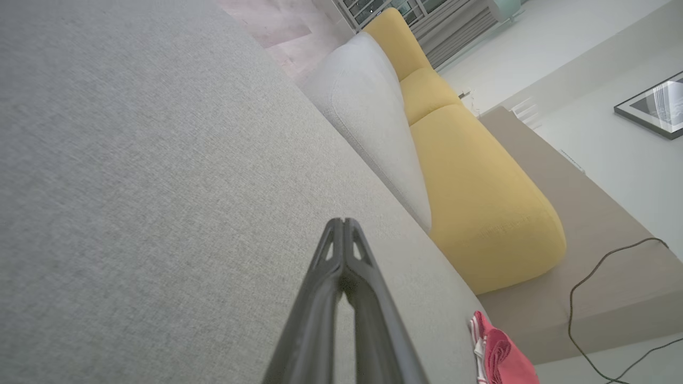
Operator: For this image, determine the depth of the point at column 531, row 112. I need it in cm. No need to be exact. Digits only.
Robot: 179
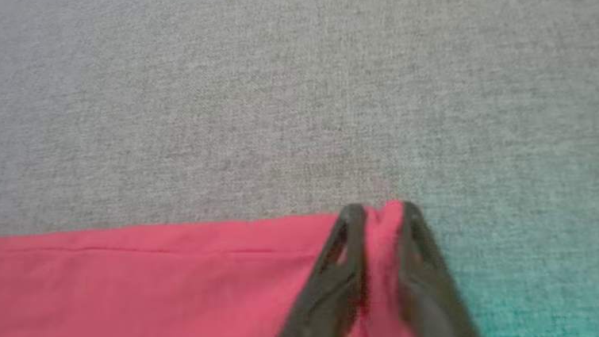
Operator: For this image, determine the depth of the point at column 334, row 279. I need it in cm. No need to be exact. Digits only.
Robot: 8
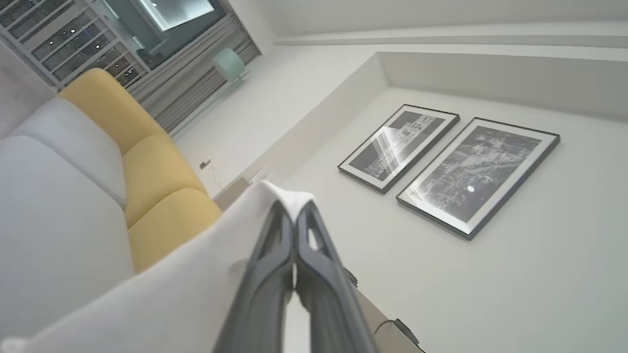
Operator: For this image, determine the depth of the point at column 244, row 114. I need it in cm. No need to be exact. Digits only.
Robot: 284
